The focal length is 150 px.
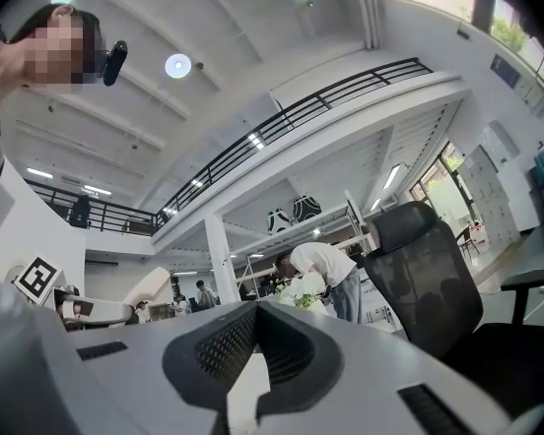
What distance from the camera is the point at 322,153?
1.938 metres

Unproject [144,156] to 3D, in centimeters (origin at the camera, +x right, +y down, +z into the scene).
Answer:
(-493.7, -249.5, 448.4)

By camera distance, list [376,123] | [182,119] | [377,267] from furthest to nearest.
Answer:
[182,119]
[376,123]
[377,267]

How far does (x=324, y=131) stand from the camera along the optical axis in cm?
187.1

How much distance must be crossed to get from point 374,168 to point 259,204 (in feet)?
9.422

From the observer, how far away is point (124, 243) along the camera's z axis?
278.8 centimetres

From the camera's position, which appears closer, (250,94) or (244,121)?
(250,94)

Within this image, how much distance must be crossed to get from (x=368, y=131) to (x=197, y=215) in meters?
3.083

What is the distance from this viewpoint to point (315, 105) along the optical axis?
7.742 ft

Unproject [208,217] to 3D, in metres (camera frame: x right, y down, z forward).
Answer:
(-1.117, -0.001, 2.476)

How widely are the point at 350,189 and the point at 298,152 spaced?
2467 millimetres

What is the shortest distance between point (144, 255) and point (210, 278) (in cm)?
358.5

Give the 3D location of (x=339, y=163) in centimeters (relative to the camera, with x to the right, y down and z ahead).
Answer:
(131.5, -105.2, 272.4)

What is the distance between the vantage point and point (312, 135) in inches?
76.03

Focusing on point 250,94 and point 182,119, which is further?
point 182,119

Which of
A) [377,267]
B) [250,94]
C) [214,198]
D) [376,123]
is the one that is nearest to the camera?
[377,267]

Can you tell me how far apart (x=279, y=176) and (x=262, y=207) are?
1405 millimetres

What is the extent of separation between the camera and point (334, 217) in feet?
6.857

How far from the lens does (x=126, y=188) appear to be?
16.402 feet

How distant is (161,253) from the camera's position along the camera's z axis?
10.819ft

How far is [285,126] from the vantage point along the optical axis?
2412mm

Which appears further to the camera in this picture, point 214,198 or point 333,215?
point 214,198

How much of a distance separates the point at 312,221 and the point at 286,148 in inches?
43.89
